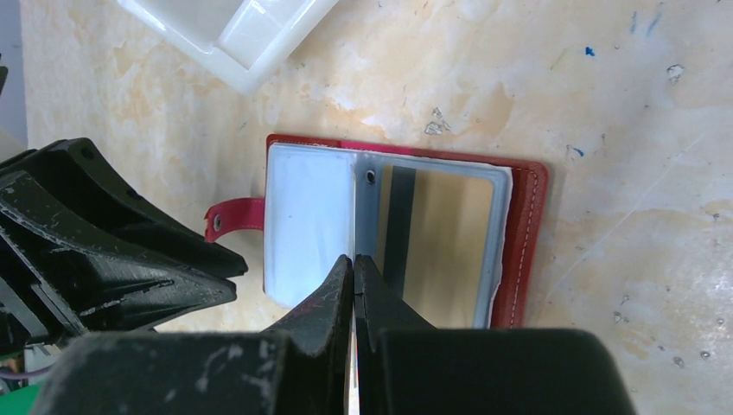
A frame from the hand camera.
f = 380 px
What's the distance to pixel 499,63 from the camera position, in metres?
I'd estimate 0.147 m.
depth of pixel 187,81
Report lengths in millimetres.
Close to 281 mm.
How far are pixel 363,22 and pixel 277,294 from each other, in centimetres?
Around 15.8 cm, point to point.
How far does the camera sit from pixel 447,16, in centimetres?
Pixel 447,16 sits about 15.7 cm away.
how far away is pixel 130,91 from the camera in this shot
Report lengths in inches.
I'd say 13.4 in.
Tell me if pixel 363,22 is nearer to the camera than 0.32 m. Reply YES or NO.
YES.
